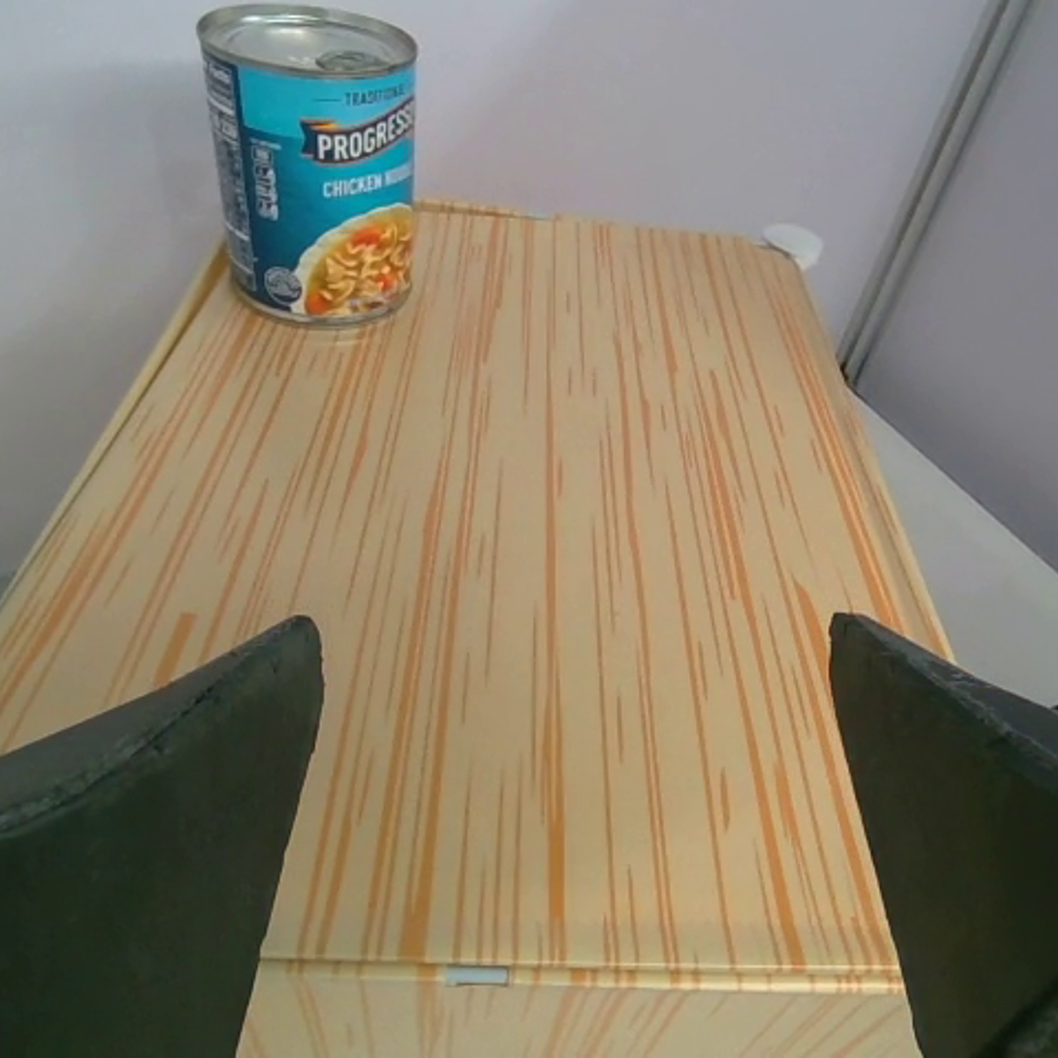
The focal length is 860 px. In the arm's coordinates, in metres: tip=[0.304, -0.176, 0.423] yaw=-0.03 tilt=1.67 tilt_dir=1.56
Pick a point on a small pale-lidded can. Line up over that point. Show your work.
Small pale-lidded can: pixel (307, 82)
Going straight down, the gripper lands at: (518, 876)
Gap right in the picture ~ -0.103 m
Gap up in the picture ~ 0.255 m
Picture right, in the arm's axes = (cos(yaw), sin(yaw)) = (cos(-0.03), sin(-0.03)) = (1.000, -0.030)
Picture up, in the arm's axes = (-sin(yaw), cos(yaw)) = (0.030, 1.000)
Move = gap right * picture right + gap up * picture up = -0.103 * (1.000, -0.030) + 0.255 * (0.030, 1.000) = (-0.095, 0.258) m
Goal = tip + move = (0.304, -0.176) + (-0.095, 0.258) = (0.209, 0.082) m
Distance to move = sqrt((-0.095)**2 + 0.258**2) = 0.275 m
Lined up before moving (within 0.02 m)? 0.275 >= 0.02, so no
